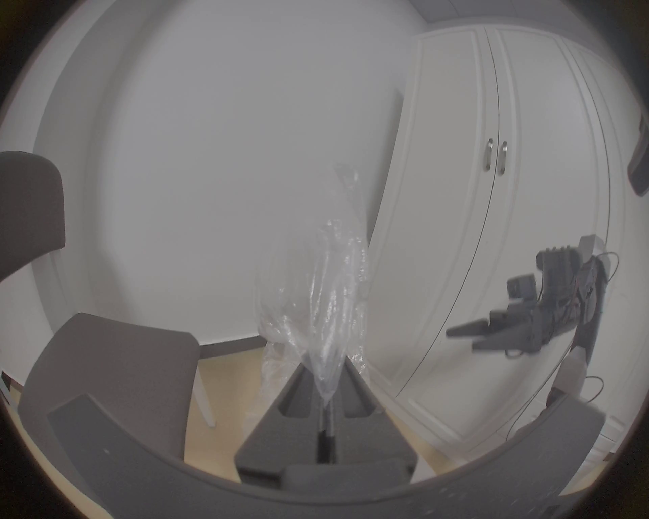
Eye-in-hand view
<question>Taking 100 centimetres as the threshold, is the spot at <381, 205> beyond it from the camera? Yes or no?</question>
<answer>no</answer>
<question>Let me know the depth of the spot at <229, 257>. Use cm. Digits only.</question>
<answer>61.5</answer>
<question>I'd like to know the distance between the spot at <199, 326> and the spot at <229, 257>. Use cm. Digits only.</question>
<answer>33.8</answer>
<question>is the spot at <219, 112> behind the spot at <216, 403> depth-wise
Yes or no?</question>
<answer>no</answer>
